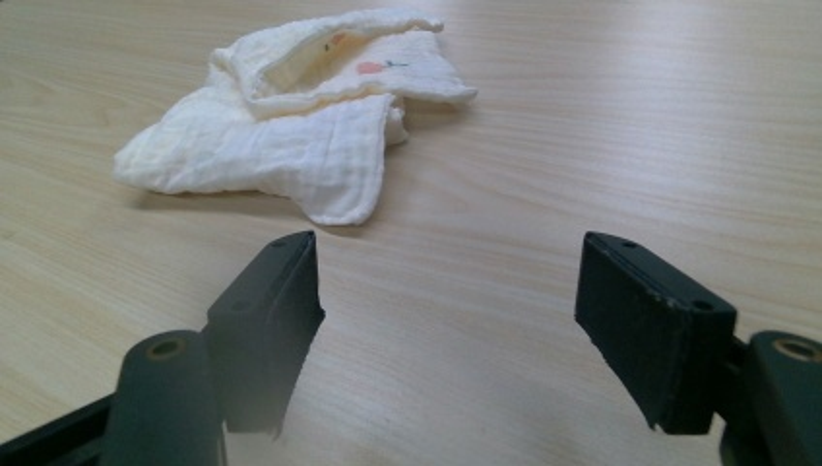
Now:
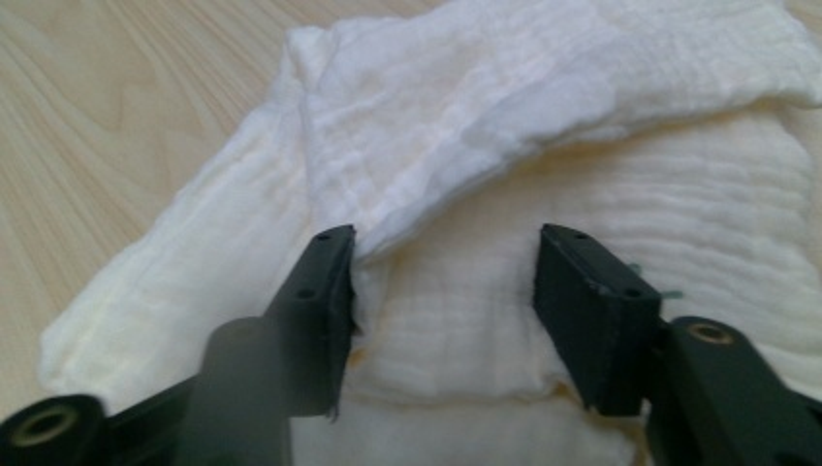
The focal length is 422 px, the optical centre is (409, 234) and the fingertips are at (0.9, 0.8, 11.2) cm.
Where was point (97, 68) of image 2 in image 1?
[81, 109]
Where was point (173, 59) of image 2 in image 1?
[134, 95]
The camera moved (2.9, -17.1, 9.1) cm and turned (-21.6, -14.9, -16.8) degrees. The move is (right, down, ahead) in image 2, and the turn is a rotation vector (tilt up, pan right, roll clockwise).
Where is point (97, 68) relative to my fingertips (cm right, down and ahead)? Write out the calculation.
Match in image 1: (81, 109)
Lens distortion: small
With the camera's turn undone = (81, 109) rotated by (21.6, 14.9, 16.8) degrees = (251, -146)
Parallax in y = -146 − 68 = -214 px
Pixels from centre = -146 − 234 = -380 px
Depth = (focal length × move down − pixels from centre × move ahead) ÷ parallax = (422 × (-17.1) − (-380) × 9.1) ÷ (-214) = (-7216.2 − (-3458)) ÷ (-214) = -3758.2 ÷ (-214) = 17.6 cm
Right of the camera = (x − centre x) × depth ÷ focal length = (97 − 409) × 17.6 ÷ 422 = -13.0 cm
Down from the camera = (y − centre y) × depth ÷ focal length = (68 − 234) × 17.6 ÷ 422 = -6.9 cm
Offset = (right, down, depth) − fingertips = (-13.0, -6.9, 17.6) − (0.9, 0.8, 11.2) = (-13.9, -7.7, 6.4) cm
Is that point where the fingertips would close? no
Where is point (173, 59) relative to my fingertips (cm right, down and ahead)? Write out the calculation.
Match in image 1: (134, 95)
Lens distortion: small
With the camera's turn undone = (134, 95) rotated by (21.6, 14.9, 16.8) degrees = (303, -157)
Parallax in y = -157 − 59 = -216 px
Pixels from centre = -157 − 234 = -391 px
Depth = (focal length × move down − pixels from centre × move ahead) ÷ parallax = (422 × (-17.1) − (-391) × 9.1) ÷ (-216) = (-7216.2 − (-3558.1)) ÷ (-216) = -3658.1 ÷ (-216) = 16.9 cm
Right of the camera = (x − centre x) × depth ÷ focal length = (173 − 409) × 16.9 ÷ 422 = -9.5 cm
Down from the camera = (y − centre y) × depth ÷ focal length = (59 − 234) × 16.9 ÷ 422 = -7.0 cm
Offset = (right, down, depth) − fingertips = (-9.5, -7.0, 16.9) − (0.9, 0.8, 11.2) = (-10.4, -7.8, 5.7) cm
Is that point where the fingertips would close? no
